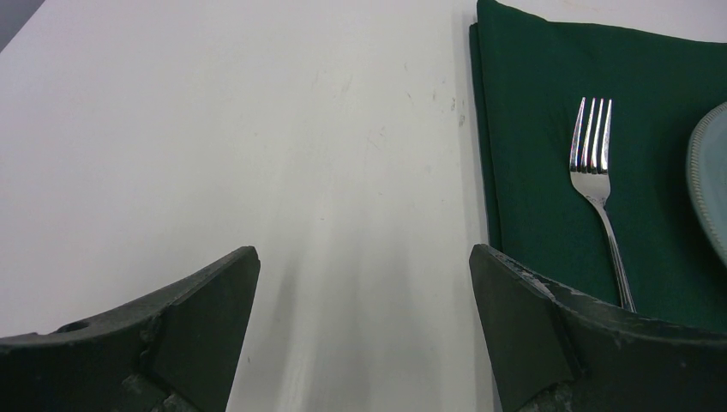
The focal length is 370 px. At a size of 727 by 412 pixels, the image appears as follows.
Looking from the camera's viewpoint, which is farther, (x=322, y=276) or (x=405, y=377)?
(x=322, y=276)

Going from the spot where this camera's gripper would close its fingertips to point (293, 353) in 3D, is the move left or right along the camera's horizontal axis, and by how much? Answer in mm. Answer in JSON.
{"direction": "left", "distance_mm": 35}

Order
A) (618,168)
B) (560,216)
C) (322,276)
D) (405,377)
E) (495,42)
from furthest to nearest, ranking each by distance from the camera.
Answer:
(495,42), (618,168), (560,216), (322,276), (405,377)

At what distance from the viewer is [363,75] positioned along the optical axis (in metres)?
0.279

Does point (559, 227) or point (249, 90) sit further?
point (249, 90)

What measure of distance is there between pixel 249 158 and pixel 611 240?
0.223 meters

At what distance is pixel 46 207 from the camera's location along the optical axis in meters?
0.209

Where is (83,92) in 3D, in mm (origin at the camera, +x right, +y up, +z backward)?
(-196, 79, -251)

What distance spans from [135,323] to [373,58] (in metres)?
0.259

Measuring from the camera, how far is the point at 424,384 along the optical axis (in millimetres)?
179

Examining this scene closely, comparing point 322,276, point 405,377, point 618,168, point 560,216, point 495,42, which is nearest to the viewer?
point 405,377

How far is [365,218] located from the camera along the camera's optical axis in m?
0.220

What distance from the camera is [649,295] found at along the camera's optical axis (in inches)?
7.96

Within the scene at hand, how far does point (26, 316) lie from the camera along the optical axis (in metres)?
0.180

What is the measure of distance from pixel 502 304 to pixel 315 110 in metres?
0.191

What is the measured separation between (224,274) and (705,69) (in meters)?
0.396

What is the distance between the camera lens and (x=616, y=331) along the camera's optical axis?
0.215 feet

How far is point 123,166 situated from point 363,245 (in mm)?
156

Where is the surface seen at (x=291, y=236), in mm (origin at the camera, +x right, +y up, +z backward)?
(-44, -17, -211)

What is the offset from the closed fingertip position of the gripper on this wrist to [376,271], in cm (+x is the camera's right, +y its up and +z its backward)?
(0.6, -1.7, -5.6)

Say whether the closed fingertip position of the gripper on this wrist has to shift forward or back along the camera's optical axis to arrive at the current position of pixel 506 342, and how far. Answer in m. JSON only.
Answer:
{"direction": "back", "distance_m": 0.038}

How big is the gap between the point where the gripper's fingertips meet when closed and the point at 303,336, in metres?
0.067

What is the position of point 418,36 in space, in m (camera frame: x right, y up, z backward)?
(0.041, 0.142, -0.306)

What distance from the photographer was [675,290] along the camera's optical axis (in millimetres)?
205

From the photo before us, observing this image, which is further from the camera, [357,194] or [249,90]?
[249,90]

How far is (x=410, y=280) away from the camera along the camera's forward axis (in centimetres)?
20.4

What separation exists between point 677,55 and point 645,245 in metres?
0.200
